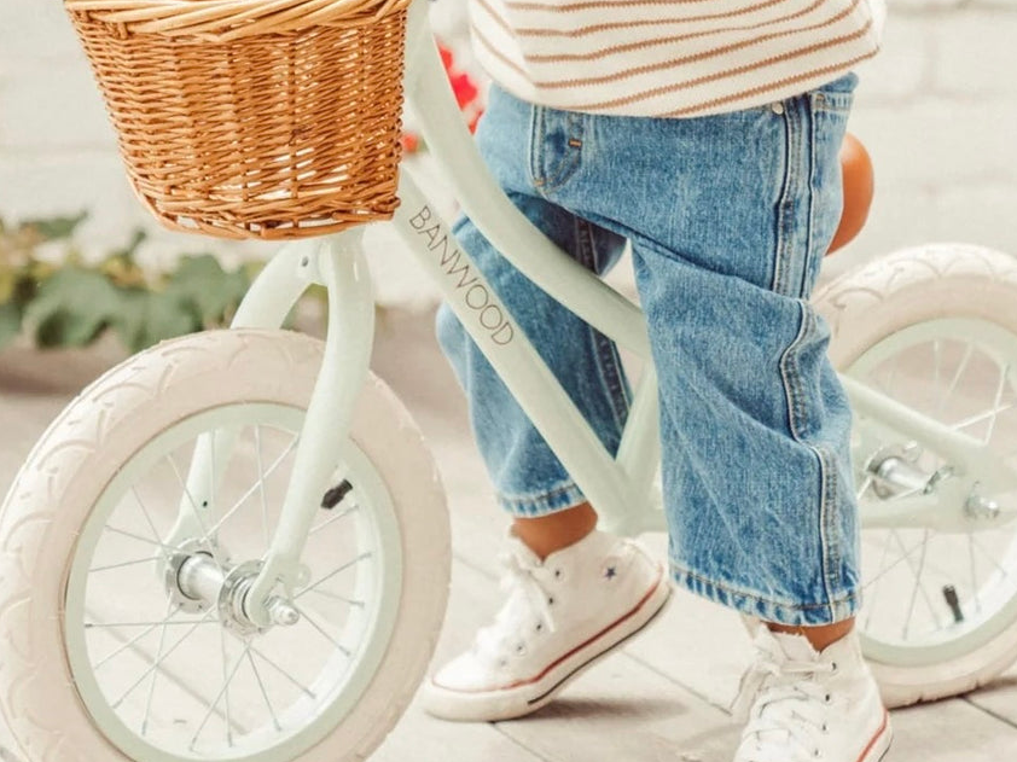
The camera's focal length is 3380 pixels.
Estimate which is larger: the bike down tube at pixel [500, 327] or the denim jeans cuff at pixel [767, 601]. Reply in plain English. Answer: The bike down tube is the bigger object.
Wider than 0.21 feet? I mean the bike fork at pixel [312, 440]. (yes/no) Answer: Yes
